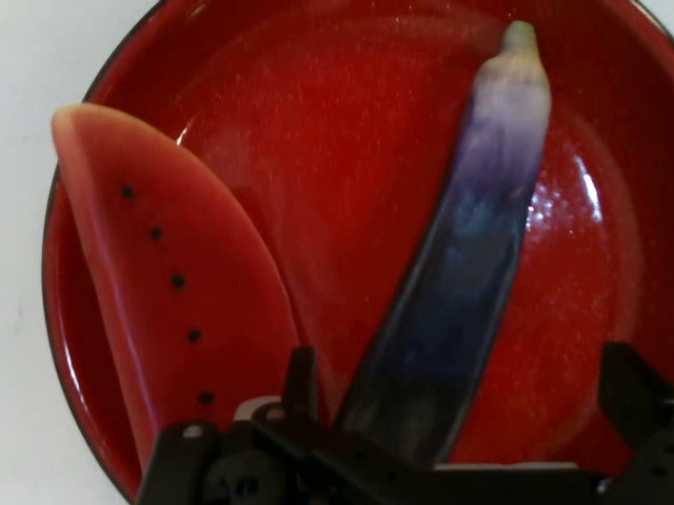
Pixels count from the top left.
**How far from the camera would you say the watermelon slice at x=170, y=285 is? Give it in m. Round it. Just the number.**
0.19

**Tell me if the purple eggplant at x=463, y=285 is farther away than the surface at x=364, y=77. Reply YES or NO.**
NO

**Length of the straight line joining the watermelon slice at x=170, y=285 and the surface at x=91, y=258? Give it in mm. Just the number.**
25

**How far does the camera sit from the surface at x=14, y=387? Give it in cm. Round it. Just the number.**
27

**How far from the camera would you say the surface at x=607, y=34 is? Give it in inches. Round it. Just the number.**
8

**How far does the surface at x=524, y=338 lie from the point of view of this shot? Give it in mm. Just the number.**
237

